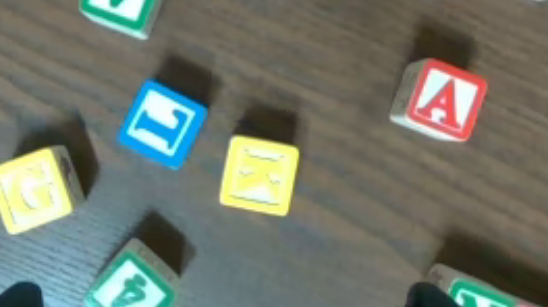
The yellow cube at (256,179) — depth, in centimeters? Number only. 29.3
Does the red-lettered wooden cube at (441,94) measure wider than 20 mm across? yes
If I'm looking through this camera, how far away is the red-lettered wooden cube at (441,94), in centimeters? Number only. 29.5
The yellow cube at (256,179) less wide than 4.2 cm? yes
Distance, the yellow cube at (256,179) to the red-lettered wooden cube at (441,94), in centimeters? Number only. 8.9
